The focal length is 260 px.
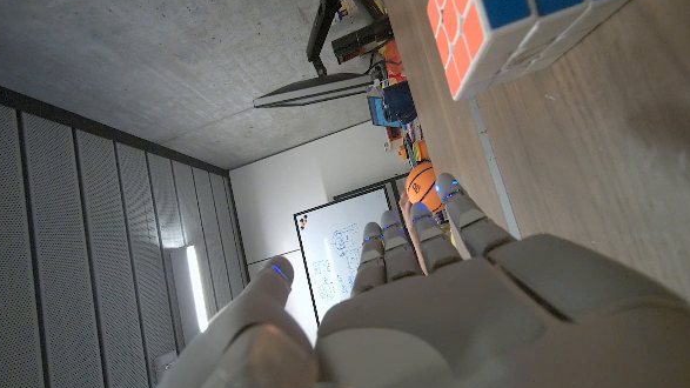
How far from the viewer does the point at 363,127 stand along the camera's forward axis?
2.38 metres

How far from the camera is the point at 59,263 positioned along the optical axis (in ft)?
3.76

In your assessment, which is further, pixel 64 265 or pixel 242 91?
pixel 242 91

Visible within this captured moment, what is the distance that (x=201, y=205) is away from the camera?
207.6 cm

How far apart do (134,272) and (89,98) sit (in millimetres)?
849

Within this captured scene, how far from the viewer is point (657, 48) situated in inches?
3.82

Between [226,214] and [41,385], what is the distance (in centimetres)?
144.8

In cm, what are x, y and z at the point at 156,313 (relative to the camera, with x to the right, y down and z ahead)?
(-108.2, 63.4, 147.3)

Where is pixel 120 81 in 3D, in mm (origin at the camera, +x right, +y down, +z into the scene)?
(-1086, -495, 1308)

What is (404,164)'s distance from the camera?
2282 millimetres

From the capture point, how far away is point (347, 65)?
1631 mm

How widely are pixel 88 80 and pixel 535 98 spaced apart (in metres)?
1.76

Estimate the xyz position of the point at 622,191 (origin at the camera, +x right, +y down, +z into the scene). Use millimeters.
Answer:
(131, -1, 122)

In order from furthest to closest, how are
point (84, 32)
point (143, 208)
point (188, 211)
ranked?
point (188, 211) > point (143, 208) > point (84, 32)

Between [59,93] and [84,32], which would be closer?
[84,32]

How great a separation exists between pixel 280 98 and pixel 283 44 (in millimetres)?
680

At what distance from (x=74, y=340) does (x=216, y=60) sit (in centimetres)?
131.9

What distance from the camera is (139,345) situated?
1334 mm

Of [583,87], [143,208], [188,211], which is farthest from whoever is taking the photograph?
[188,211]

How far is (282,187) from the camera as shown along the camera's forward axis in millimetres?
2434

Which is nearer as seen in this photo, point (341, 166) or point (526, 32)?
point (526, 32)

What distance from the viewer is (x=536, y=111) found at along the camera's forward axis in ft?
0.56

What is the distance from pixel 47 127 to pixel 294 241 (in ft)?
5.19
